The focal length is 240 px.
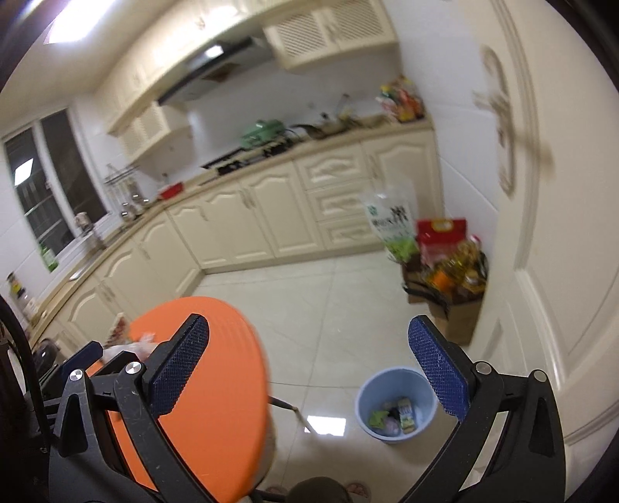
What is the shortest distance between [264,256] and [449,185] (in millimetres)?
1349

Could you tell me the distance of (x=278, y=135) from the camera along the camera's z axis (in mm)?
1443

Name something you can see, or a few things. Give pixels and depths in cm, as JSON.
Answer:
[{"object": "blue bin", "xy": [399, 402], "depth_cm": 68.4}]

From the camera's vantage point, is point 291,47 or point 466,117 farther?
point 291,47

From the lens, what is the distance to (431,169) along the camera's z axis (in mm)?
1156

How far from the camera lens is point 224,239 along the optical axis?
1788mm

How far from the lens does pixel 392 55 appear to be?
119.1cm

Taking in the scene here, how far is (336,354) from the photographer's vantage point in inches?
41.68

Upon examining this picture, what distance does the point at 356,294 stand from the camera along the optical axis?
1345 mm

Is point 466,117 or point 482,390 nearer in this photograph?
point 482,390

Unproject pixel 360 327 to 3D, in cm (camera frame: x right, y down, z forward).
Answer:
(27.2, 39.1, 114.5)

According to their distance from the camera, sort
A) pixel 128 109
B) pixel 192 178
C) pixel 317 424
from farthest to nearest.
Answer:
pixel 192 178
pixel 128 109
pixel 317 424

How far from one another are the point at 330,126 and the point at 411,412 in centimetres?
151.1

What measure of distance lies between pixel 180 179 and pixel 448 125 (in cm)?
237.7

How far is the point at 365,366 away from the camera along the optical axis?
37.70 inches

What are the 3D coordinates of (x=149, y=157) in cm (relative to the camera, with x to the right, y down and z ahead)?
(-173.1, -101.9, 206.5)

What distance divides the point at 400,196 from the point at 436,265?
0.47 metres

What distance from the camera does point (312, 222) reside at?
1.55m
